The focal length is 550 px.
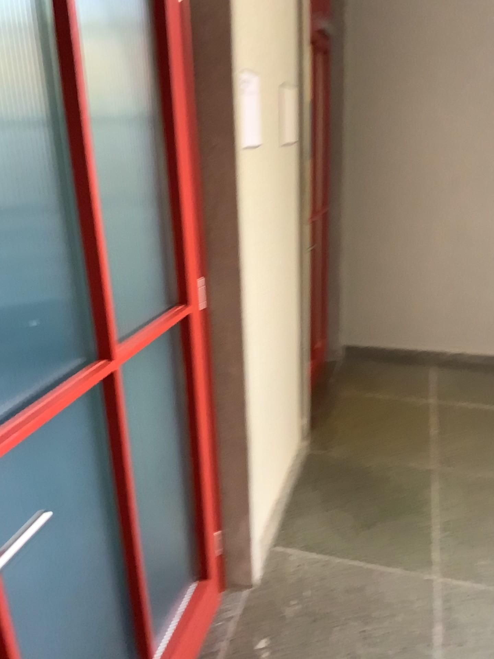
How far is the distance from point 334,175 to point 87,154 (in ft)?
9.59

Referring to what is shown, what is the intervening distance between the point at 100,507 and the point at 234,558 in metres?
0.91

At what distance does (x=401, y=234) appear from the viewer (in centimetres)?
371

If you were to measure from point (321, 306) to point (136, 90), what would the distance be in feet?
7.80

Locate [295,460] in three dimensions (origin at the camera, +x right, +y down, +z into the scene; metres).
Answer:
(0.24, 0.66, 2.72)

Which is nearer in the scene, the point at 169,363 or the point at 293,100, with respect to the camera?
the point at 169,363

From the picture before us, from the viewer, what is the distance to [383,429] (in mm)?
3004

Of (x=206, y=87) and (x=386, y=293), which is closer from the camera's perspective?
(x=206, y=87)

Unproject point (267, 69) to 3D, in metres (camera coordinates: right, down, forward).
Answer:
(0.07, -0.91, 1.94)

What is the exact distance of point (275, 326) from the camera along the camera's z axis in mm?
2229

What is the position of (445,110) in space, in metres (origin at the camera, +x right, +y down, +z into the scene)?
(1.22, -1.34, 3.39)

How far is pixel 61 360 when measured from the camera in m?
1.02

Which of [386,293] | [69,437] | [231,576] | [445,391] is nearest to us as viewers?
[69,437]

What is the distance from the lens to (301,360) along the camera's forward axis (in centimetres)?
284

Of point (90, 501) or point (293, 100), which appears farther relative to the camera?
point (293, 100)

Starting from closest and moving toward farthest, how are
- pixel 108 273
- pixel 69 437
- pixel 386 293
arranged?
1. pixel 69 437
2. pixel 108 273
3. pixel 386 293

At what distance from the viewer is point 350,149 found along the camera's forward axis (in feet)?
11.9

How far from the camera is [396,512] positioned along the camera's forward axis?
2336 millimetres

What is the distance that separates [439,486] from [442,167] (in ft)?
6.73

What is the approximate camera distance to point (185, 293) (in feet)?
4.96

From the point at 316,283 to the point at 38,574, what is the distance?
8.92 ft

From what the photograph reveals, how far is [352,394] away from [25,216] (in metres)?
2.83

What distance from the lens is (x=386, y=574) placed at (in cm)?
201
